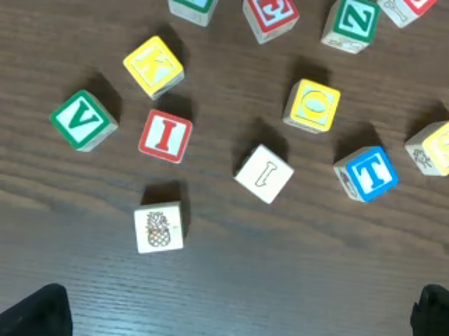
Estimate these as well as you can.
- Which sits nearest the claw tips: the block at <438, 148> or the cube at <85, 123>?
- The cube.
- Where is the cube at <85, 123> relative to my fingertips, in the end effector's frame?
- Left 10.2 cm, down 4.4 cm, forward 20.8 cm.
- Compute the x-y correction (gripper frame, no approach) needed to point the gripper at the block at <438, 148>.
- Right 14.3 cm, down 6.8 cm.
